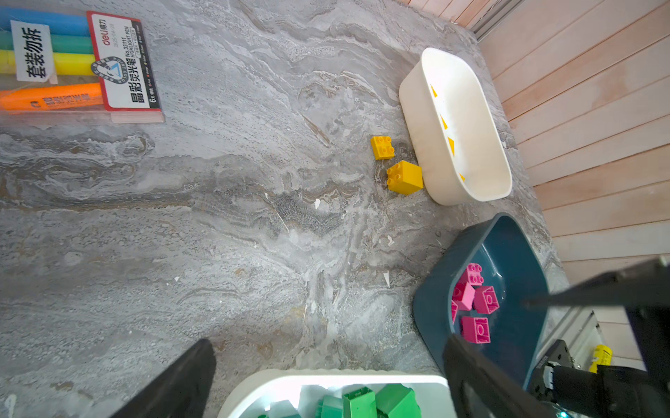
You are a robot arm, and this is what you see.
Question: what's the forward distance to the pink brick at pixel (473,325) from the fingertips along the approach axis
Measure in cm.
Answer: Roughly 16.7 cm.

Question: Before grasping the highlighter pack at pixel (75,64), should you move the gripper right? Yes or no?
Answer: No.

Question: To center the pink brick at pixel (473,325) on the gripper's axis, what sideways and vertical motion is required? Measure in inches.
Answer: 8.2 in right, 7.5 in down.

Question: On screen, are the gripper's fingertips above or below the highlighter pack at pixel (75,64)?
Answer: Below.

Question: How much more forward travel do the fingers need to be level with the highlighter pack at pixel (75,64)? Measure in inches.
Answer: Roughly 6.5 in.

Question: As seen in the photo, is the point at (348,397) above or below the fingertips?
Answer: Below.

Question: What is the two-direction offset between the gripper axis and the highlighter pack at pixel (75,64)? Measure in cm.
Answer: 20.5 cm left, 10.6 cm up.

